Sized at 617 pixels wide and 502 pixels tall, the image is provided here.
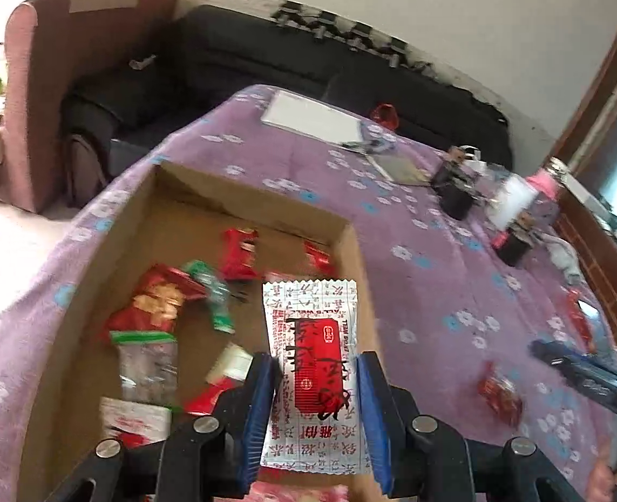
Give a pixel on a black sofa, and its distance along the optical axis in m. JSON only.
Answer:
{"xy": [234, 62], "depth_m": 1.335}

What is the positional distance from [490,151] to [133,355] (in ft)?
5.96

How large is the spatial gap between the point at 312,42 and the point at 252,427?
5.282 feet

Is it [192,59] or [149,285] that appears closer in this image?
[149,285]

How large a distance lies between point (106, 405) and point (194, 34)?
1.65 meters

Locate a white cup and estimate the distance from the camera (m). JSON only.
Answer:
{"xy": [512, 200], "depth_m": 0.553}

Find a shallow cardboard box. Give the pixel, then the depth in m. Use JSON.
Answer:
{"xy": [356, 267], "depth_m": 0.296}

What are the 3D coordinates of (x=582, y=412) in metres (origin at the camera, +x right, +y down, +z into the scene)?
(0.377, 0.213, 0.299)

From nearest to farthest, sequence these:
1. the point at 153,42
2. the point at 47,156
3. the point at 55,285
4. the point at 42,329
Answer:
the point at 42,329, the point at 55,285, the point at 47,156, the point at 153,42

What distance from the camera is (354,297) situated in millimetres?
129

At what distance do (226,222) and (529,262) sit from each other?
21.27 inches

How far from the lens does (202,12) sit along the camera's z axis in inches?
49.88

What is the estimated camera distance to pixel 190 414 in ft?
0.57

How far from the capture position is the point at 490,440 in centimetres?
23.7

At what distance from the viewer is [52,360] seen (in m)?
0.14

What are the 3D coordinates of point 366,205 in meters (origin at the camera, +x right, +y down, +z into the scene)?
(0.079, -0.063, 0.446)

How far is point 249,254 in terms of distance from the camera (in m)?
0.27

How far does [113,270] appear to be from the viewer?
22.4 cm

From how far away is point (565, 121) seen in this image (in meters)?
1.52

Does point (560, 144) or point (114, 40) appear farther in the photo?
point (560, 144)
